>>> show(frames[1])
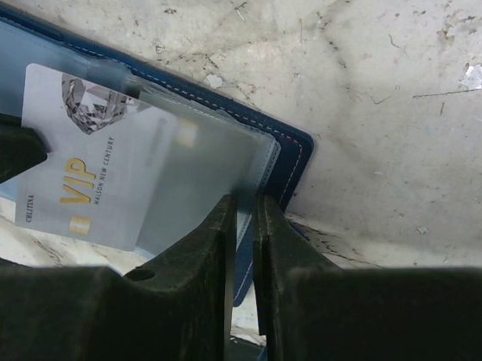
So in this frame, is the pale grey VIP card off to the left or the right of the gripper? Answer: Left
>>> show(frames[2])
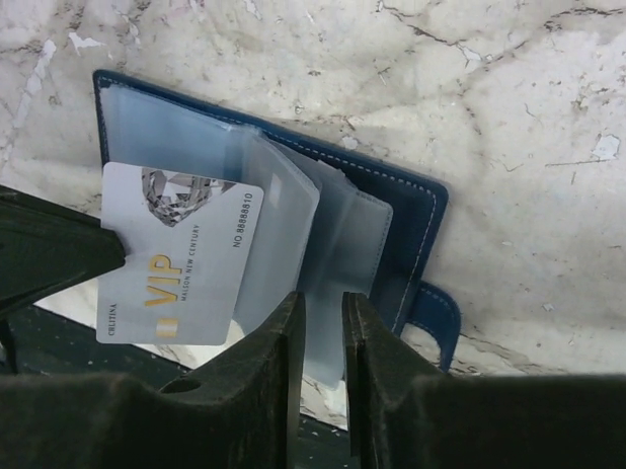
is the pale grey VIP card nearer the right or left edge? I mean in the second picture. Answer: Left
